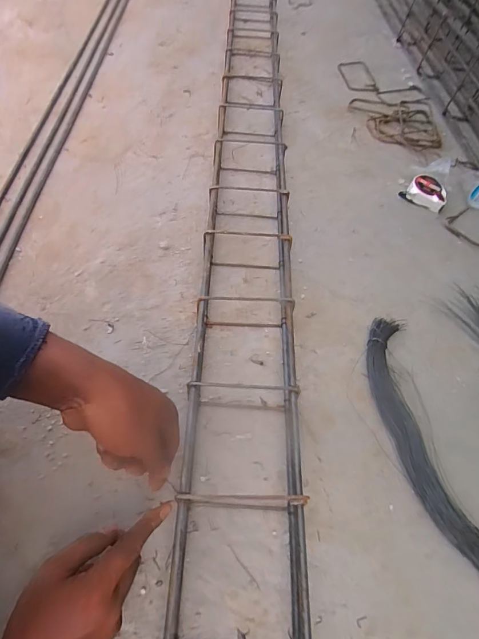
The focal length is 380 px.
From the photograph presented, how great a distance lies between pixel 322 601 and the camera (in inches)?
16.40

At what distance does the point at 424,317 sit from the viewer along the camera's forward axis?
2.029 feet

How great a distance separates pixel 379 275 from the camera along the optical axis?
2.214 feet

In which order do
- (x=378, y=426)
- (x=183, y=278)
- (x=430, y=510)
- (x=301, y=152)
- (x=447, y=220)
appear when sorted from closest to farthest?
(x=430, y=510) < (x=378, y=426) < (x=183, y=278) < (x=447, y=220) < (x=301, y=152)

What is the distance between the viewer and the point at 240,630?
0.399m

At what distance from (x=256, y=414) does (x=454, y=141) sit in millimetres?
828

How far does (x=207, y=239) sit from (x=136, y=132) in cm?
45.8

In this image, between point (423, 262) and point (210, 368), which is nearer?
point (210, 368)

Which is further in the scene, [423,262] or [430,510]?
[423,262]

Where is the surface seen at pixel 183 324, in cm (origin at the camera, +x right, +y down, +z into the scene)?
(-8.9, 0.8, 59.5)

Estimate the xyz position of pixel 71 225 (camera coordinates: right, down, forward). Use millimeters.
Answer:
(-319, -179, 714)

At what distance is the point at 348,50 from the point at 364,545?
1322 mm

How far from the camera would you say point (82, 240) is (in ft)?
2.267

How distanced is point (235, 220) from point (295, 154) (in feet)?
0.839

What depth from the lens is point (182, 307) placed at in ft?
2.016

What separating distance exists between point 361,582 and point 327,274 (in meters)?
0.454

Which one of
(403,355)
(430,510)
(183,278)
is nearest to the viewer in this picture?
(430,510)

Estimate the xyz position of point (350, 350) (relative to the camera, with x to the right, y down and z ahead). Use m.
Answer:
(0.172, 0.049, 0.585)

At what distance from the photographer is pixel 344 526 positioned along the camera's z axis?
1.503 ft

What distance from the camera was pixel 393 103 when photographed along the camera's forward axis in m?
1.006

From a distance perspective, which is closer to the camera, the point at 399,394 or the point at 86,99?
the point at 399,394

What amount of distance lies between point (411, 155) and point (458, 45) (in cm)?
49.3

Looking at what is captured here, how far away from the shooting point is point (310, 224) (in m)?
0.743
